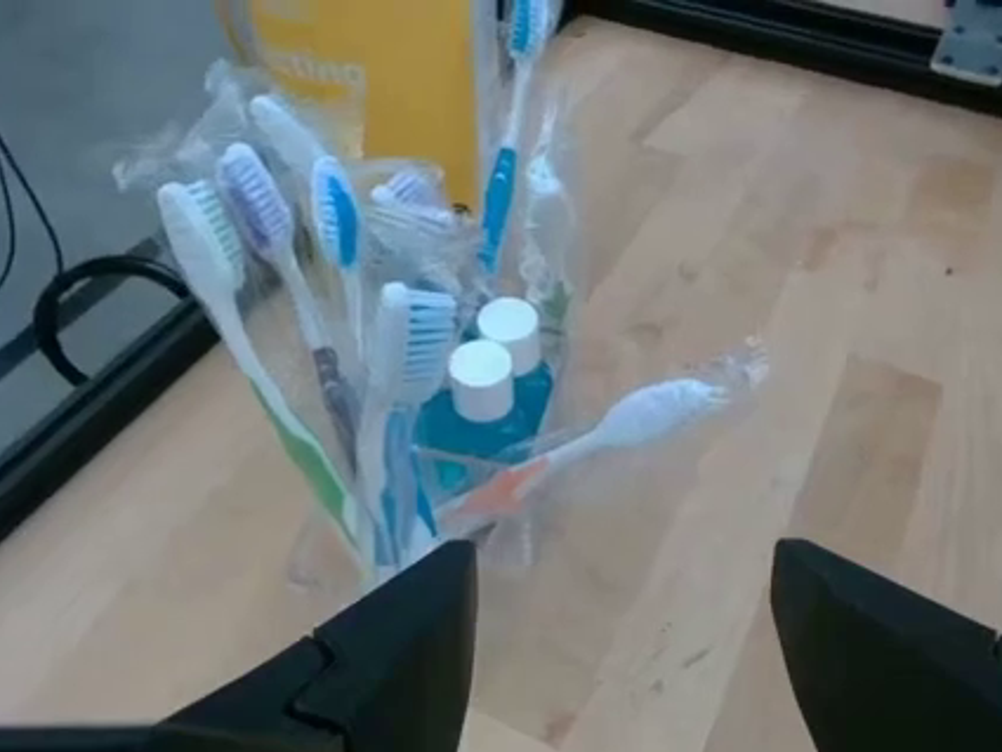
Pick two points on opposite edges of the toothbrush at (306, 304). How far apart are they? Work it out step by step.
Actual size ≈ 8.1 cm
Edges: (233, 144), (355, 412)
Size in pixels = sqrt((355 - 233)^2 + (412 - 144)^2) = 294 px
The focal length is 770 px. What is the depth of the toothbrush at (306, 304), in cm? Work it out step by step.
Distance = focal length * actual size / size in pixels = 770 * 8.1 / 294 = 21.2 cm
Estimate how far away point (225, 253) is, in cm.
18.7
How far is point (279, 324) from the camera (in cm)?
21.6
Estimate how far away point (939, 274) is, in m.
0.43
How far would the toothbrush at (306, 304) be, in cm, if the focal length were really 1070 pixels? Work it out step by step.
Distance = focal length * actual size / size in pixels = 1070 * 8.1 / 294 = 29.5 cm
